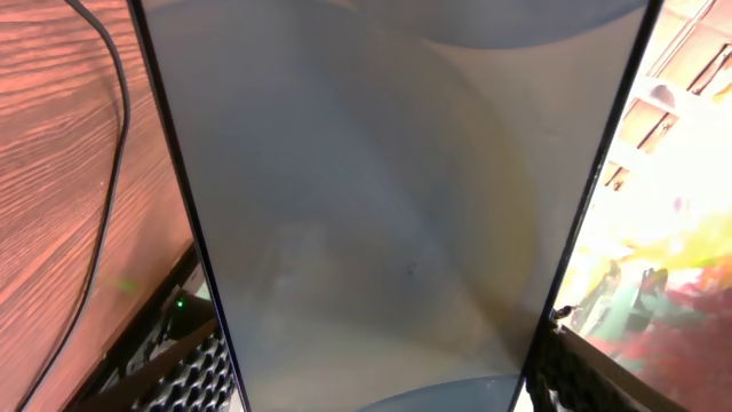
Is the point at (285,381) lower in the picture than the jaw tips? Yes.
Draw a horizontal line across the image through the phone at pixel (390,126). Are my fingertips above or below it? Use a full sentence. In the image, the fingertips are below the phone at pixel (390,126).
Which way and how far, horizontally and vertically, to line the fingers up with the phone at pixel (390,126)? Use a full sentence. Aligning the claw with the phone at pixel (390,126) in the tool frame takes 0.01 m to the right and 0.06 m up.
